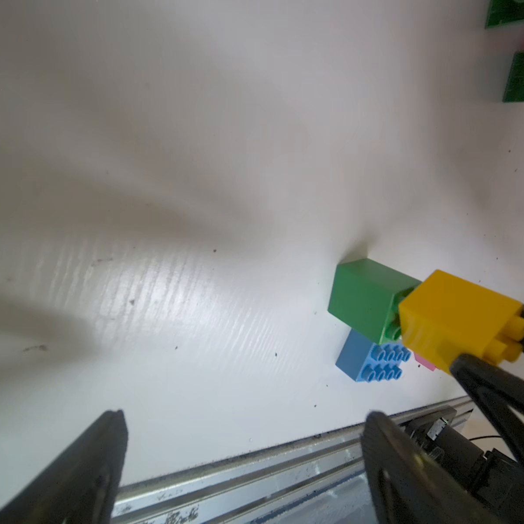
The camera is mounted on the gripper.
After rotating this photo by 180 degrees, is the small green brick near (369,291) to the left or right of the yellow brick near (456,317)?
right
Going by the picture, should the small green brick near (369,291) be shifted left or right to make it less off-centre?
left
